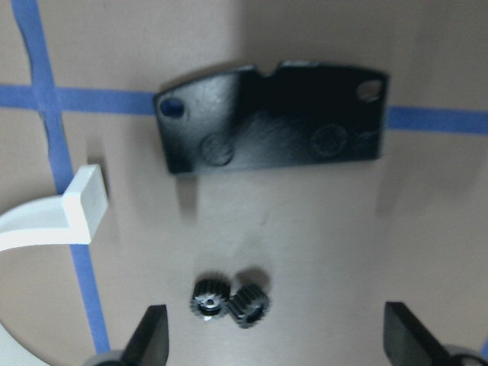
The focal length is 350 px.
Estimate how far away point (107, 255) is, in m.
0.19
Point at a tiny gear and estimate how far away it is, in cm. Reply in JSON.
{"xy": [248, 305], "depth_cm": 18.4}
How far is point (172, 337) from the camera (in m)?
0.22
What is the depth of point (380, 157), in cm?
15.6
